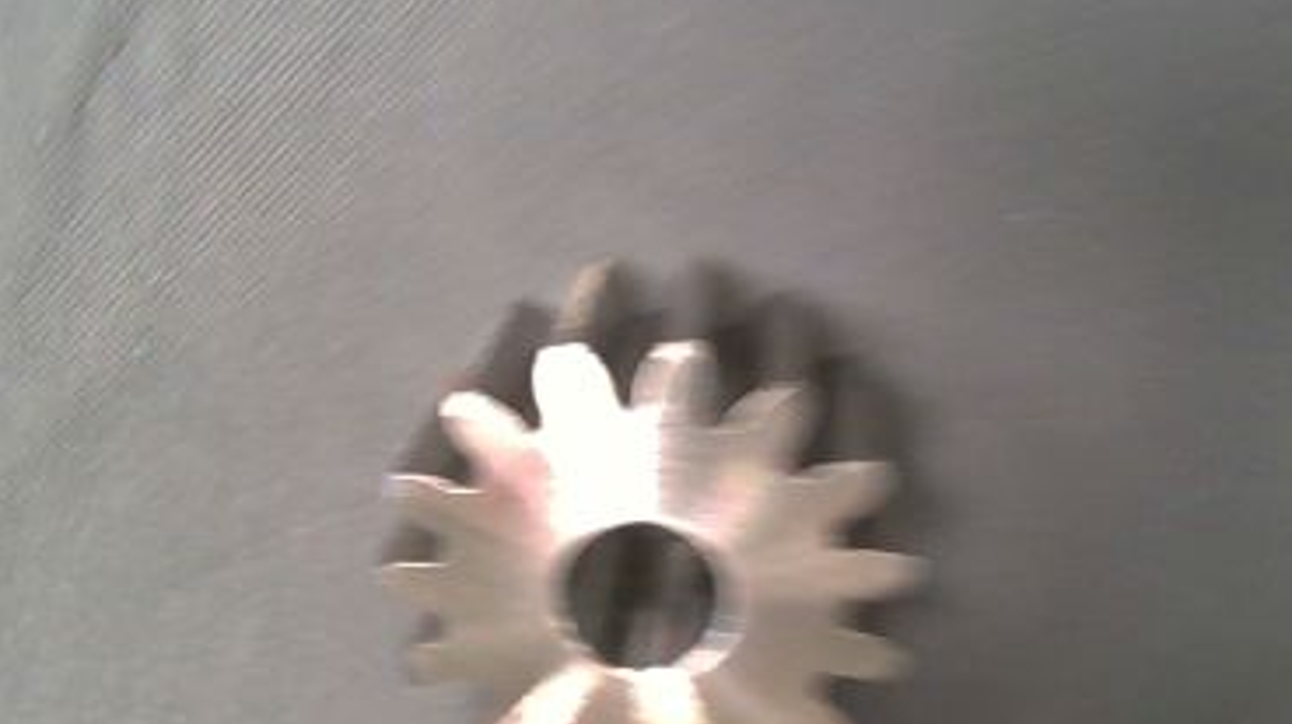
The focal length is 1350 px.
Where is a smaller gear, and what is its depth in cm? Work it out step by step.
Position in the image: (670, 498)
Edges: (383, 575), (922, 575)
Span in the image = 922 - 383 = 539 px
Physical span ~ 5.4 cm
Distance = focal length * physical span / span in the image = 1350 * 5.4 / 539 = 13.5 cm
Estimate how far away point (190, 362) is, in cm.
14.9
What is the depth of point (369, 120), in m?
0.14
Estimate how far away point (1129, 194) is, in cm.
14.2
